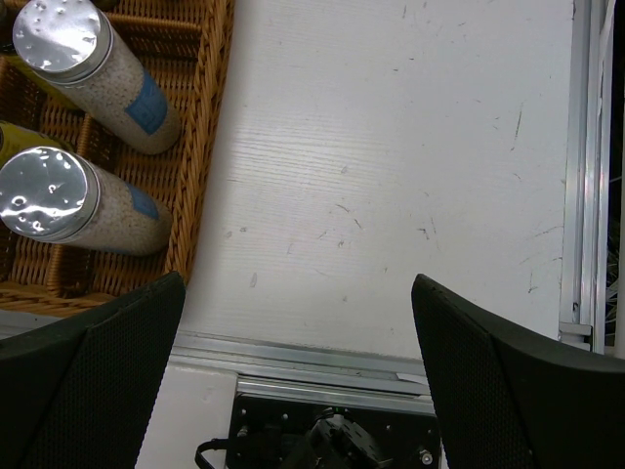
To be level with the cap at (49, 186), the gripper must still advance 8.3 cm.
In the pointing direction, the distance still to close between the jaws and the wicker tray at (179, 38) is 29.2 cm.
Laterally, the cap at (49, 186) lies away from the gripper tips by 15.0 cm left.
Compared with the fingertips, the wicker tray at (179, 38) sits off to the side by 12.2 cm left.
